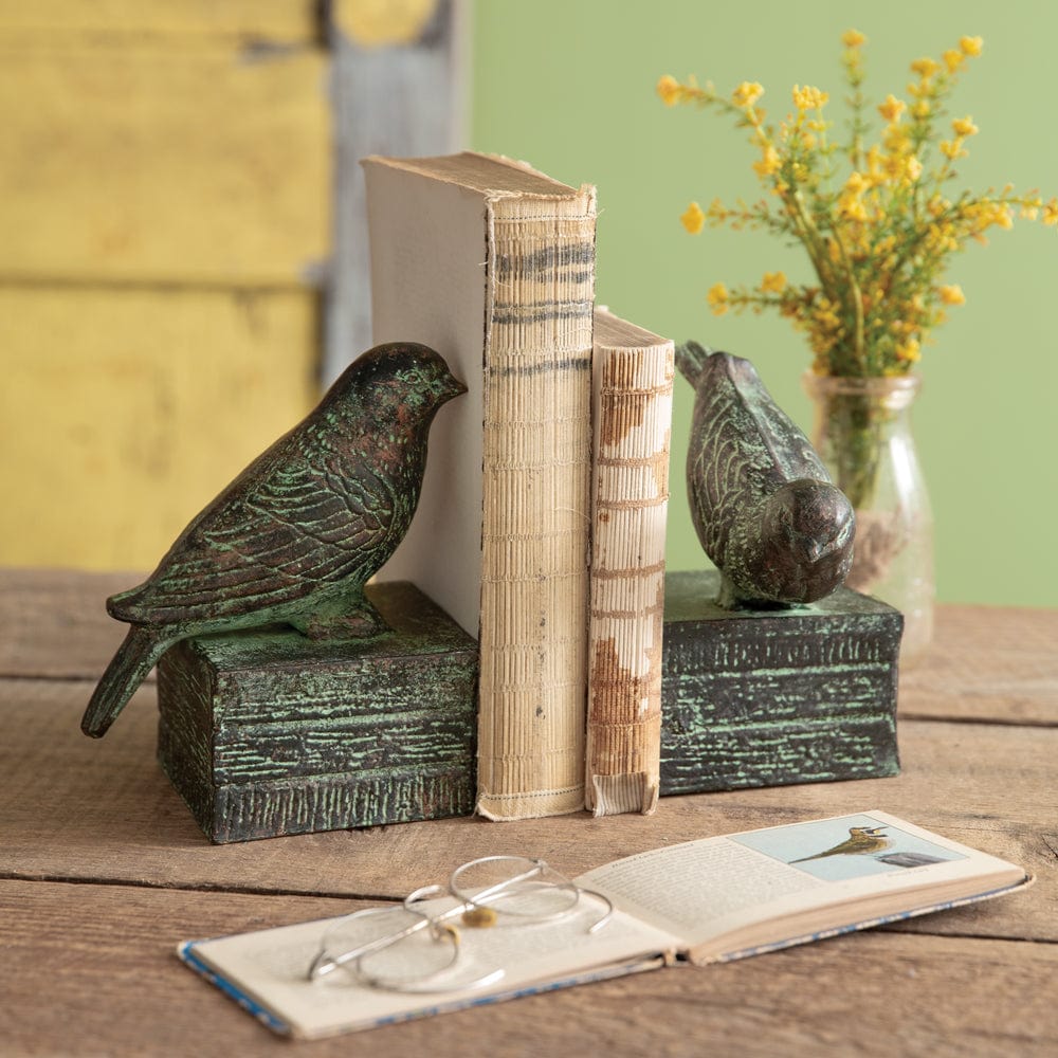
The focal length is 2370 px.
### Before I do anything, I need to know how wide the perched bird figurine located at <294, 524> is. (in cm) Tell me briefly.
Somewhere near 7.0 cm.

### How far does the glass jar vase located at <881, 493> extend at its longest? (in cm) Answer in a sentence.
I'd say 11.6 cm.

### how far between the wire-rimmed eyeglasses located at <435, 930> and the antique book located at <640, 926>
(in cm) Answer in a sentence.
It's about 6.3 cm.

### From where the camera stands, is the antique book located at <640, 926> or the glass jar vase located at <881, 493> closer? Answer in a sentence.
It looks like the antique book is nearer.

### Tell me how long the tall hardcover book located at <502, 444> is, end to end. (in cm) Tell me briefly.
Around 22.7 cm, longest side.

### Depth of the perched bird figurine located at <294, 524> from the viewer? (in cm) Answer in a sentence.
It's roughly 79.5 cm from the lens.

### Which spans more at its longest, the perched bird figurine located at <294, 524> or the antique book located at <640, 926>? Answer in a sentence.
It'd be the antique book.

